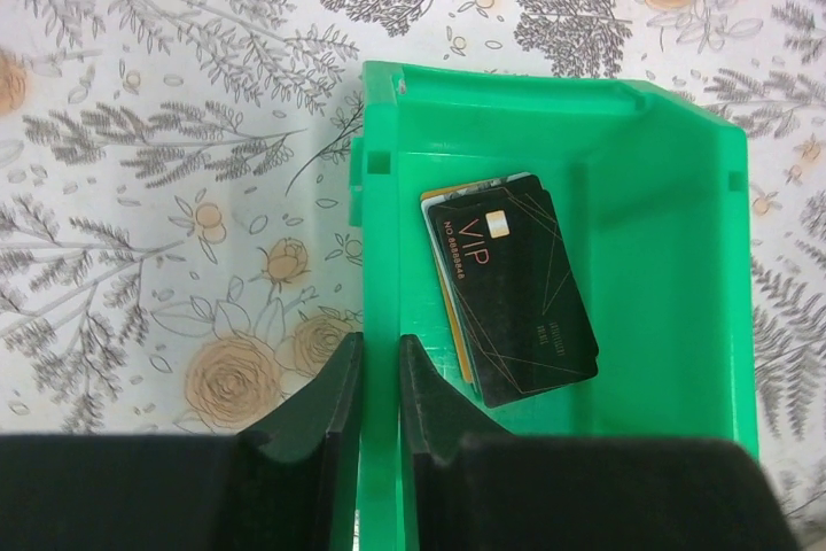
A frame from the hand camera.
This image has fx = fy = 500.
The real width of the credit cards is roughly 5.6 cm.
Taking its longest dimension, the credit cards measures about 9.1 cm.
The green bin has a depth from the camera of 18.0 cm.
